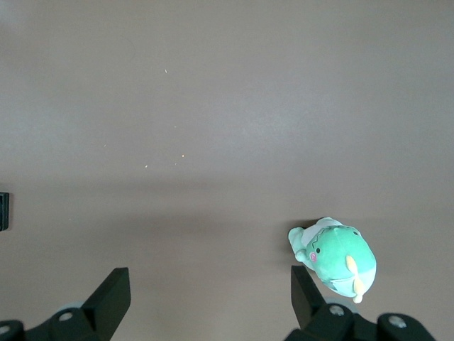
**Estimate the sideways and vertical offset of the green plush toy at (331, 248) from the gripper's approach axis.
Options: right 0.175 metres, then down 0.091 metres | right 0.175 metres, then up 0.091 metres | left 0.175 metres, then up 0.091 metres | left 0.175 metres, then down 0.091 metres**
right 0.175 metres, then down 0.091 metres

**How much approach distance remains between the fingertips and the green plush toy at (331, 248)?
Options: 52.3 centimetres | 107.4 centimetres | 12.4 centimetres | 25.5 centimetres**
25.5 centimetres

